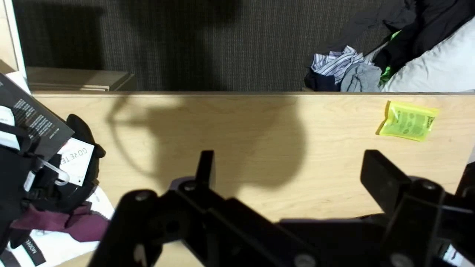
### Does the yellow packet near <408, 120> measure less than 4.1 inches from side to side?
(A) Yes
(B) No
(A)

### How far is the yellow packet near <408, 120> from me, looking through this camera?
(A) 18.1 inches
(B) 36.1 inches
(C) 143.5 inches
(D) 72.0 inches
(A)

